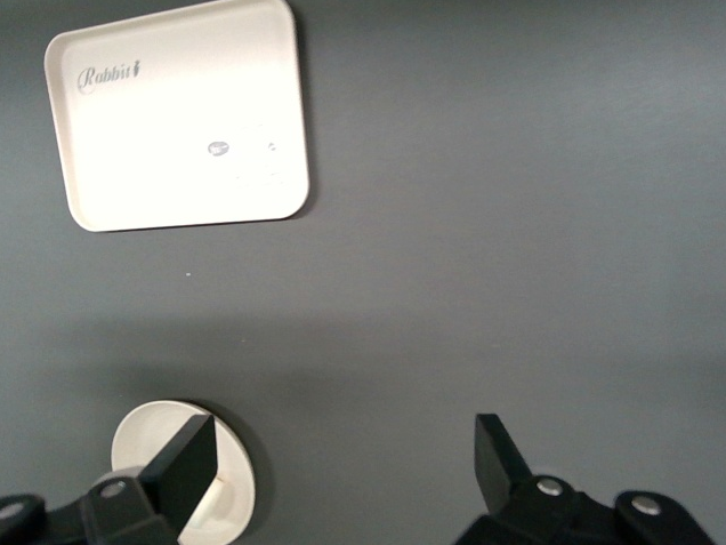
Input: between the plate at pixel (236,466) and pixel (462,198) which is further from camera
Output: the plate at pixel (236,466)
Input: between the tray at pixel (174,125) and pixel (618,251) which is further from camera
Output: the tray at pixel (174,125)
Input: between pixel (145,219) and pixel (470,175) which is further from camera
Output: pixel (145,219)
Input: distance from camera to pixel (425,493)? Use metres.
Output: roughly 0.490 meters
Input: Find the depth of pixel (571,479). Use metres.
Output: roughly 0.448 meters
